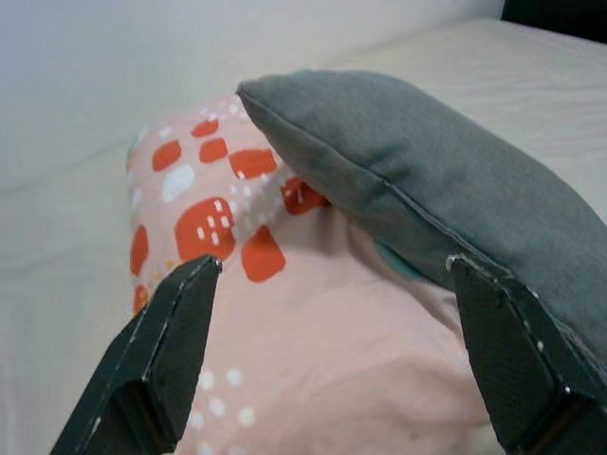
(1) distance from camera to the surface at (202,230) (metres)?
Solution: 0.387
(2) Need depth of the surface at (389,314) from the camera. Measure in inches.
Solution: 12.5
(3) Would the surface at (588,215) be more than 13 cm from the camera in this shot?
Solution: Yes
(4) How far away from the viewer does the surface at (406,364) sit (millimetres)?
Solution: 301
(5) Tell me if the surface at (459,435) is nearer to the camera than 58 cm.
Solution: Yes
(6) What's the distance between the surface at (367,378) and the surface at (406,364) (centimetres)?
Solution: 3.3
